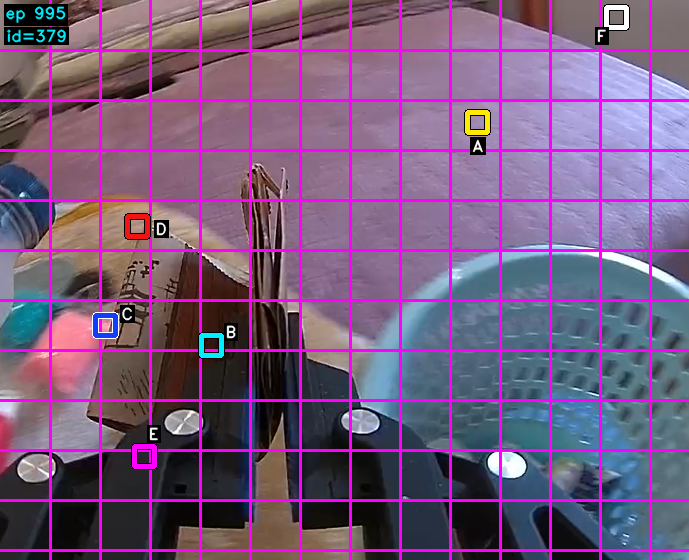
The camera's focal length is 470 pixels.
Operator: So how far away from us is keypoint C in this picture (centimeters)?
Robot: 27.1 cm
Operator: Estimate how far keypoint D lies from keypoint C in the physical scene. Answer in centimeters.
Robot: 11.7 cm
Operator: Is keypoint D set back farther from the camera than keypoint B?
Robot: Yes
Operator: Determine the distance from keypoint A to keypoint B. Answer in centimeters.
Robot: 84.5 cm
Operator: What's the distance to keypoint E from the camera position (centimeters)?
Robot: 6.9 cm
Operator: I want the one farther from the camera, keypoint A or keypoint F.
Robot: Keypoint F
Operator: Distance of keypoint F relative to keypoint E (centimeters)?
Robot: 221.8 cm
